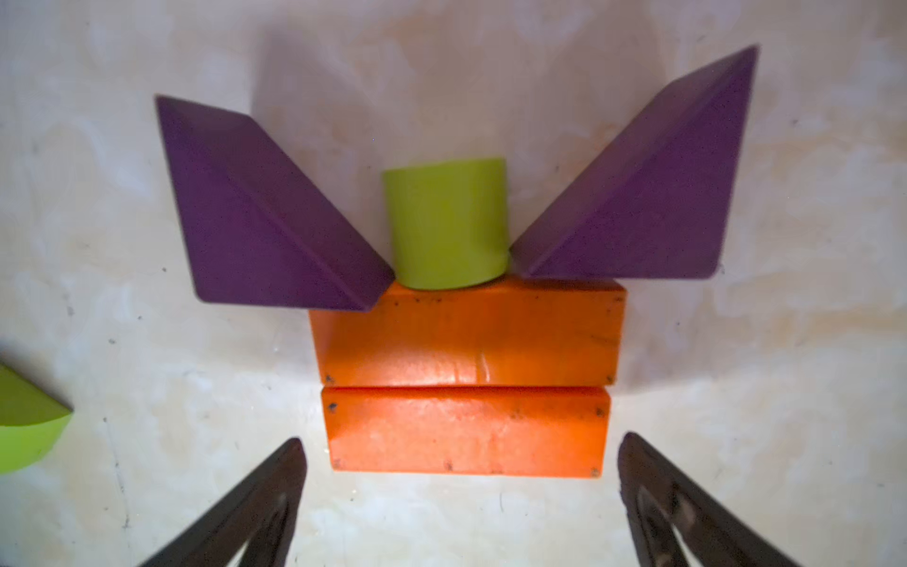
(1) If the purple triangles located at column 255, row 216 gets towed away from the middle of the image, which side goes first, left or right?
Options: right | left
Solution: left
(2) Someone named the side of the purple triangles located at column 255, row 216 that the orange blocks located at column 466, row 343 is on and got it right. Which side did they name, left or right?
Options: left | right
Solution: right
